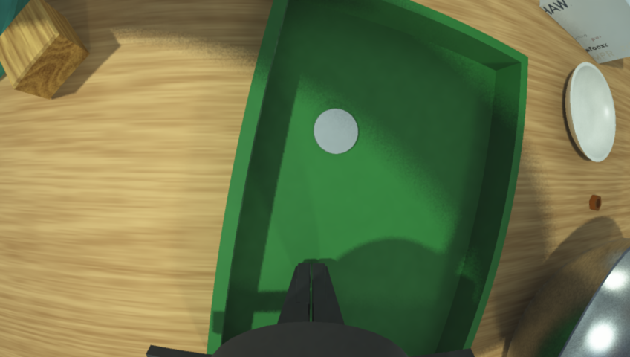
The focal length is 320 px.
Comparing the bowl near 590,111 and the tray near 384,194, the more distant object is the bowl.
The z-distance from the camera to the nut near 595,202 is 8 inches.
The distance separating the cube near 40,50 and the nut near 595,202 is roughly 16 inches.
The distance between the lens and the cube near 40,50 is 4 inches.
The estimated distance from the spot at 151,80 to the bowl near 590,111 is 13 inches.
In the depth comparison of the spot at 521,4 and the coin near 335,131, the closer one is the coin near 335,131.
